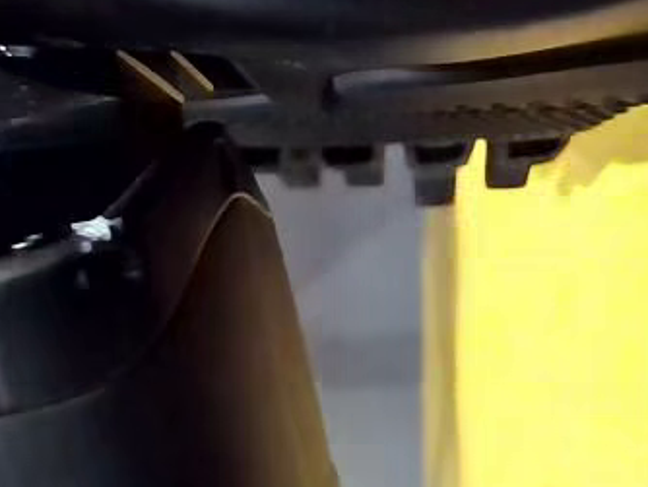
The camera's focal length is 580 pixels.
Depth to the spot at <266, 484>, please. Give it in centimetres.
It's roughly 7 cm from the lens.

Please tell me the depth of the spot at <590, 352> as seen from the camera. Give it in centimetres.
I'd estimate 15 cm.

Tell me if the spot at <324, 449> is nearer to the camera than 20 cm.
Yep

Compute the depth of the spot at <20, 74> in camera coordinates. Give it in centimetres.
About 6 cm from the camera.

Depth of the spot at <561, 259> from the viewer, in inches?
Roughly 7 in from the viewpoint.

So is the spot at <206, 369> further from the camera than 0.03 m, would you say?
Yep

